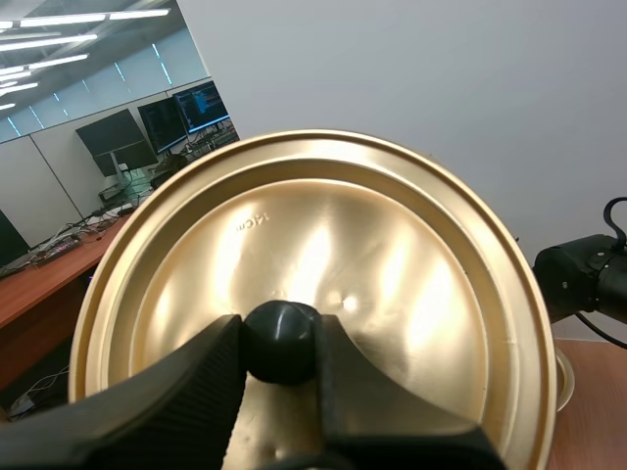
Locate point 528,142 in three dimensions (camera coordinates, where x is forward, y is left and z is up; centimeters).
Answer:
(47.1, -25.9, 11.4)

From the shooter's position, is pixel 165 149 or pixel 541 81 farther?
pixel 165 149

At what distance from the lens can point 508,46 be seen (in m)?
0.42

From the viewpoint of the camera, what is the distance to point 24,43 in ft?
10.96

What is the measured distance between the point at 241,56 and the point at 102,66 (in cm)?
396.8

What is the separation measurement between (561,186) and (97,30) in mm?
4367

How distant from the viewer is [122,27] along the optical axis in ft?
11.91

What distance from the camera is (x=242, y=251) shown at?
157mm

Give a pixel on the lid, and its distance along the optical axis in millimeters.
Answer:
(322, 236), 154 millimeters

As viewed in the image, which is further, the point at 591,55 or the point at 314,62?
the point at 314,62

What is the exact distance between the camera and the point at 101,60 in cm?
365.7

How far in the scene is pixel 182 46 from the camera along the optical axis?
3705 mm

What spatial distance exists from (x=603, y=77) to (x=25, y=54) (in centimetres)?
442.9

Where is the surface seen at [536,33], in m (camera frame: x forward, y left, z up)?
(0.407, -0.233, 0.217)

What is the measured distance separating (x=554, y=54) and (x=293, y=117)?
1.116ft

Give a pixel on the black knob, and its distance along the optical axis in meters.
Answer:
(280,332), 0.117 meters

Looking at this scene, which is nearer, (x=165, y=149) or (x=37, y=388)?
(x=37, y=388)

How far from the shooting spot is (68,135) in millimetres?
2557

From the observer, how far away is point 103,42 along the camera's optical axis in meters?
3.63
